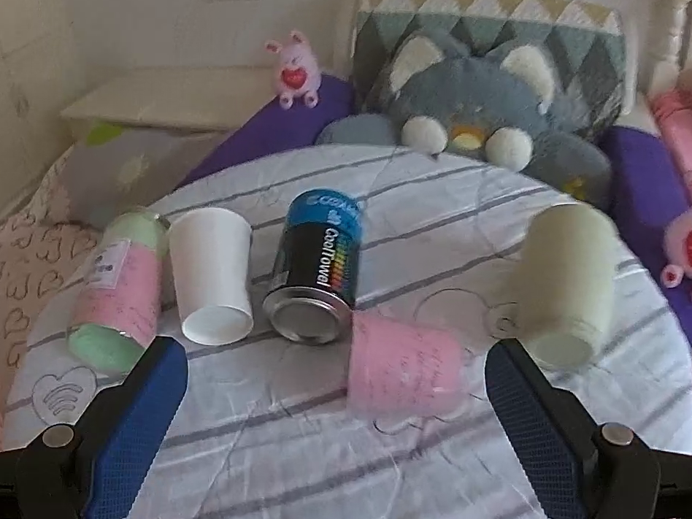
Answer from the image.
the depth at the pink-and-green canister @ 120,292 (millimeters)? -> 290 millimeters from the camera.
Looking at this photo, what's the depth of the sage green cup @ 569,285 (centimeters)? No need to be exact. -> 26 centimeters.
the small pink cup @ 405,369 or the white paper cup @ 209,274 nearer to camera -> The small pink cup is the nearer one.
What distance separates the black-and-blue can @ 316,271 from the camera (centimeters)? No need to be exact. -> Looks like 30 centimeters.
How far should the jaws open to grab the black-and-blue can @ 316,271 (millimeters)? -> It measures about 58 millimeters.
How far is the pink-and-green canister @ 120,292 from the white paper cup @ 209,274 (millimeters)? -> About 66 millimeters, straight-line.
